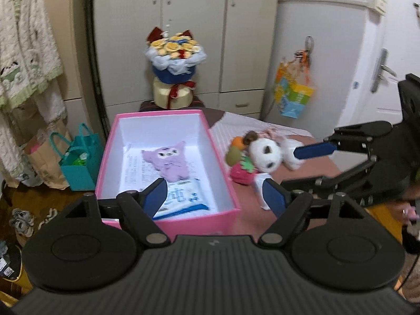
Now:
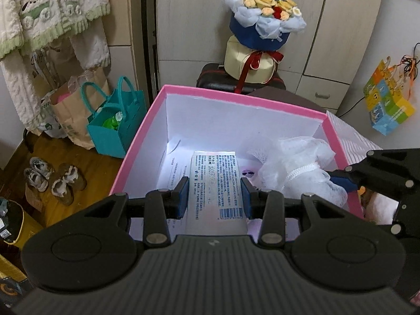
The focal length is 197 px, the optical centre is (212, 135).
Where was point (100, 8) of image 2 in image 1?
[56, 70]
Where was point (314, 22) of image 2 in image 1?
[219, 49]
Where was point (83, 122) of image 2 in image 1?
[55, 166]
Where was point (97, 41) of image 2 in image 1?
[55, 98]
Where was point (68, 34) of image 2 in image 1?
[35, 94]
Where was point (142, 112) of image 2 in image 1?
[100, 151]
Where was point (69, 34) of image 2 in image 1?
[35, 94]
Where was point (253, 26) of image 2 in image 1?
[166, 68]
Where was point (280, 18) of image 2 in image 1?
[184, 57]
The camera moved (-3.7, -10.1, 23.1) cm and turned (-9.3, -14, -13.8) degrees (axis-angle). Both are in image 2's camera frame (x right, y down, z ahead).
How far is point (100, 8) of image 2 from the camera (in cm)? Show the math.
Match in image 1: (56, 70)
Lens distortion: too large to triangulate
Depth by eye ~ 59.3 cm
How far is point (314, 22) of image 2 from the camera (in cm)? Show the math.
Match in image 1: (219, 49)
Lens distortion: too large to triangulate
Depth by eye ~ 68.3 cm
